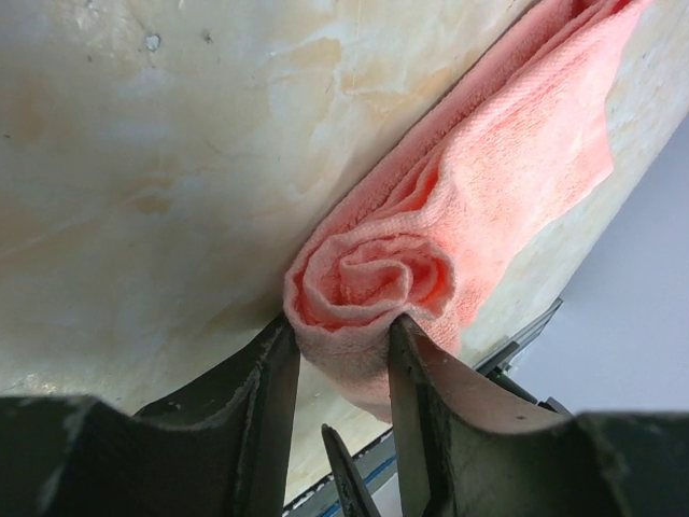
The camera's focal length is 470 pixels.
(1) If you stretched a string from point 259,467 straight to point 253,371, how long would it be?
Solution: 1.9 cm
(2) Depth-wise, which is further back, point 96,31 or point 547,265?
Solution: point 547,265
(3) Which is further into the scene, point 259,467 or point 333,228?
Solution: point 333,228
(4) Please report the distance between the lens and point 156,239.
Solution: 9.3 cm
